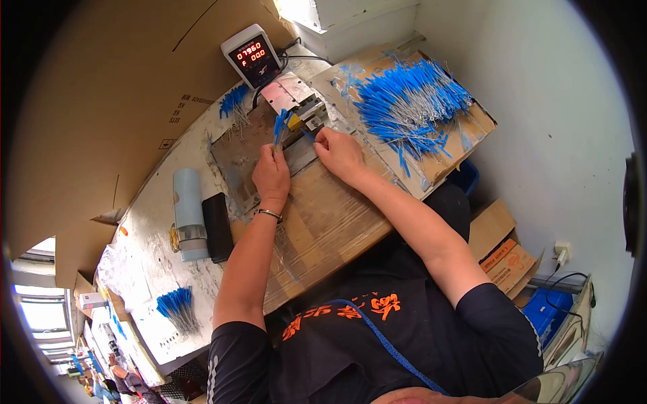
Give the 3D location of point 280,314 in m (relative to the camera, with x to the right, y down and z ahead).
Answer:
(-0.106, 0.258, 0.433)

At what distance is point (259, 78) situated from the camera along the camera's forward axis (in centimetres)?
46.3

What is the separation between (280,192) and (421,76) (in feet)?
1.317

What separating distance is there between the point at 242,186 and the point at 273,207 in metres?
0.125

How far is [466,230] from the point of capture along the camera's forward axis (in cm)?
37.5

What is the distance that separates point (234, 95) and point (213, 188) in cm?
26.4

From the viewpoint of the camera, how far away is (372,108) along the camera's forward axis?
0.418 m

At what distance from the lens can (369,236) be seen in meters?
0.406

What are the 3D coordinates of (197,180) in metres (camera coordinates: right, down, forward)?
(-0.335, -0.064, 0.465)

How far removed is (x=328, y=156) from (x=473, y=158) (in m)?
0.795

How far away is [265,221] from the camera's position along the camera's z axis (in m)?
0.360

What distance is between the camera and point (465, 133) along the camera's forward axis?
40.7 cm

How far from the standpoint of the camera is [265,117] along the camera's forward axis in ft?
1.552

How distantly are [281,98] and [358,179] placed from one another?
0.270 m

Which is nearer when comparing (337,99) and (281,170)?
(281,170)

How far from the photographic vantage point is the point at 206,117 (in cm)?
52.2

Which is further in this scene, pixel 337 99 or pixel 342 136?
pixel 337 99

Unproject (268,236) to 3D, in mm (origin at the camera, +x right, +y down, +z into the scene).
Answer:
(-100, 54, 348)

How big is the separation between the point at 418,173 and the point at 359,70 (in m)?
0.313

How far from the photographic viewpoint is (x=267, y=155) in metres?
0.392

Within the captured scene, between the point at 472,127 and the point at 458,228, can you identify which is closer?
the point at 458,228
